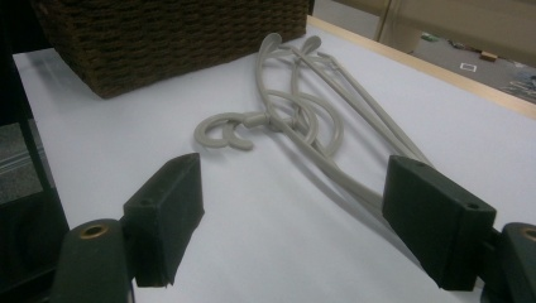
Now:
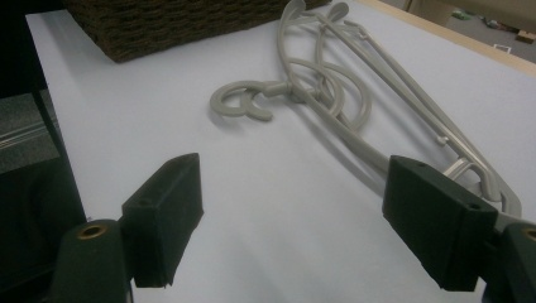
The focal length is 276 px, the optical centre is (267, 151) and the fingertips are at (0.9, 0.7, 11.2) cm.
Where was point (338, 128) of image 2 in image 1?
[313, 155]
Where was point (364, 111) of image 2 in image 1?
[337, 138]
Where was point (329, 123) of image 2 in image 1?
[305, 150]
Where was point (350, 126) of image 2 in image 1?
[324, 152]
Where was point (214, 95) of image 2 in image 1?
[198, 127]
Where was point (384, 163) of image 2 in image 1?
[356, 186]
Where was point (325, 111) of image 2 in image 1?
[300, 139]
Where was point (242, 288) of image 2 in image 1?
out of view
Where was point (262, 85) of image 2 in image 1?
[242, 116]
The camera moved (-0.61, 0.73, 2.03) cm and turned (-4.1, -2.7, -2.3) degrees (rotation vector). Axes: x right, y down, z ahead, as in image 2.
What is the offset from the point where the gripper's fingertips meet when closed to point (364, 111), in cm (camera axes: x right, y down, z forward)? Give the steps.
Match in image 1: (337, 138)
Lens distortion: small
Corrected for the turn = (337, 138) rotated by (4.1, 2.7, 2.3) degrees = (352, 121)
Shift in x = 352 - 364 = -12 px
Pixels from centre = 352 - 267 = 85 px
Depth = (focal length * move right - pixels from centre * move ahead) / shift = (276 * (-0.61) - 85 * 2.03) / (-12) = (-168.36 - 172.55) / (-12) = -340.91 / (-12) = 28.4 cm
Right of the camera = (x - centre x) * depth / focal length = (364 - 267) * 28.4 / 276 = 10.0 cm
Down from the camera = (y - centre y) * depth / focal length = (111 - 151) * 28.4 / 276 = -4.1 cm
From the fingertips = (right, down, depth) - fingertips = (10.0, -4.1, 28.4) - (0.9, 0.7, 11.2) = (9.1, -4.8, 17.2) cm
Between the fingers? no
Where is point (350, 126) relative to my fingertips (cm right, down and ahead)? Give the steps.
Match in image 1: (324, 152)
Lens distortion: small
Corrected for the turn = (324, 152) rotated by (4.1, 2.7, 2.3) degrees = (338, 135)
Shift in x = 338 - 350 = -12 px
Pixels from centre = 338 - 267 = 71 px
Depth = (focal length * move right - pixels from centre * move ahead) / shift = (276 * (-0.61) - 71 * 2.03) / (-12) = (-168.36 - 144.13) / (-12) = -312.49 / (-12) = 26.0 cm
Right of the camera = (x - centre x) * depth / focal length = (350 - 267) * 26.0 / 276 = 7.8 cm
Down from the camera = (y - centre y) * depth / focal length = (126 - 151) * 26.0 / 276 = -2.4 cm
From the fingertips = (right, down, depth) - fingertips = (7.8, -2.4, 26.0) - (0.9, 0.7, 11.2) = (6.9, -3.1, 14.8) cm
Between the fingers? no
